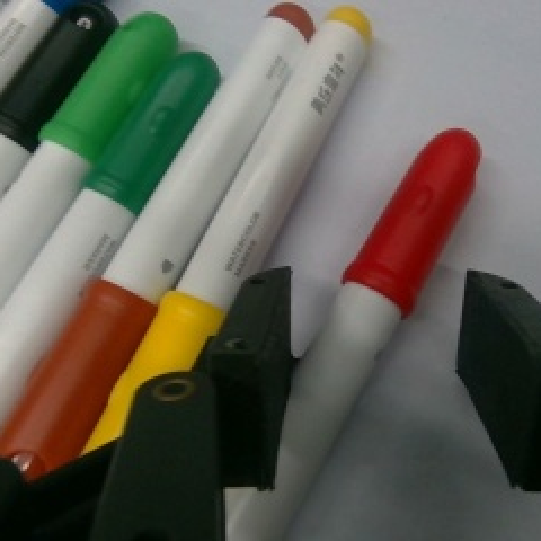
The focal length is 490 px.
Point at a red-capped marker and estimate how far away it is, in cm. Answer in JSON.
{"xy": [384, 278], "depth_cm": 10.9}
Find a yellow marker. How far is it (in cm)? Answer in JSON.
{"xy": [253, 208], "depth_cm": 11.4}
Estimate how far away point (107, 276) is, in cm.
10.7
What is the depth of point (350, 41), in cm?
13.0
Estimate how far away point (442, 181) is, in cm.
11.6
